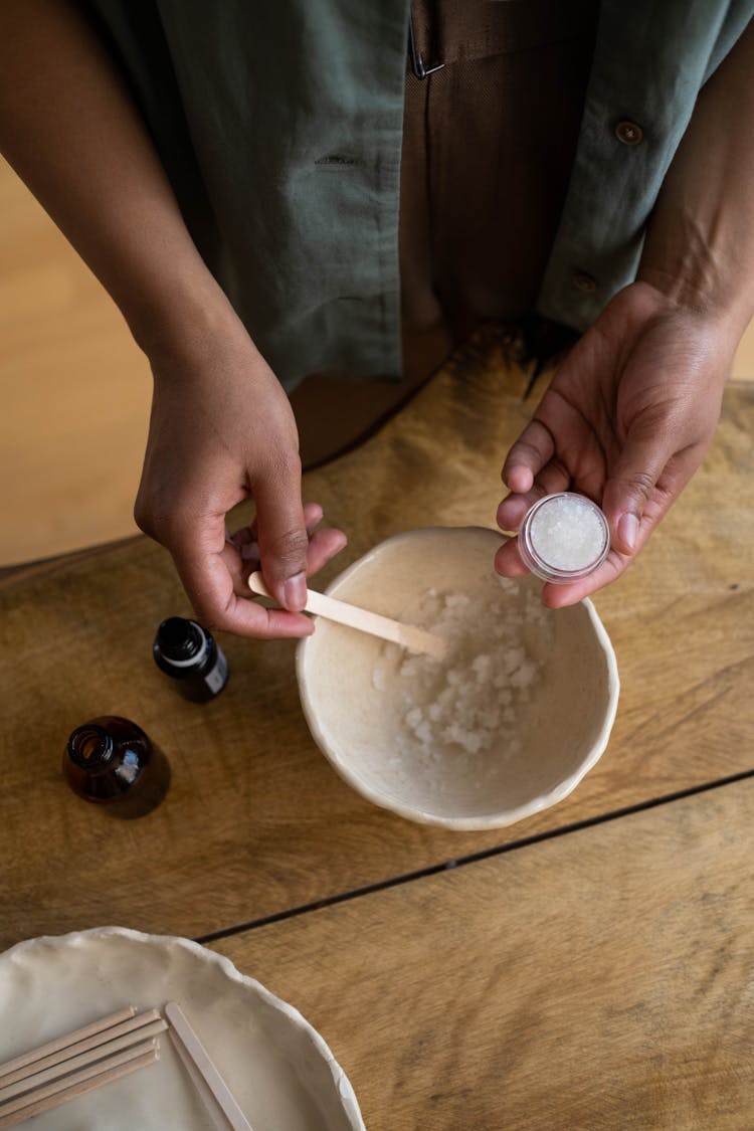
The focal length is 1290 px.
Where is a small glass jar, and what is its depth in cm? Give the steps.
Location: (563, 537)
Endpoints: (530, 569), (597, 506)
Size in the image = √((597 − 530)² + (569 − 506)²) = 92 px
True size ≈ 4.4 cm
Depth = focal length × true size ÷ size in the image = 1290 × 4.4 ÷ 92 = 61.7 cm
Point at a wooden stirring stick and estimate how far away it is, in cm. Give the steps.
Location: (366, 622)
Endpoints: (248, 579), (445, 649)
Size in the image = √((445 − 248)² + (649 − 579)²) = 209 px
True size ≈ 10.5 cm
Depth = focal length × true size ÷ size in the image = 1290 × 10.5 ÷ 209 = 64.8 cm
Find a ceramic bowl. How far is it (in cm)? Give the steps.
Location: (463, 702)
Endpoints: (317, 622), (604, 749)
Size in the image = √((604 − 317)² + (749 − 622)²) = 314 px
True size ≈ 15.9 cm
Depth = focal length × true size ÷ size in the image = 1290 × 15.9 ÷ 314 = 65.3 cm
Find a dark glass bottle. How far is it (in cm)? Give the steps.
Location: (116, 766)
Endpoints: (71, 733), (161, 799)
Size in the image = √((161 − 71)² + (799 − 733)²) = 112 px
True size ≈ 5.5 cm
Depth = focal length × true size ÷ size in the image = 1290 × 5.5 ÷ 112 = 63.3 cm
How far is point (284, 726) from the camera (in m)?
0.661
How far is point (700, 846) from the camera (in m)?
0.630
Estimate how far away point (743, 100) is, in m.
0.625
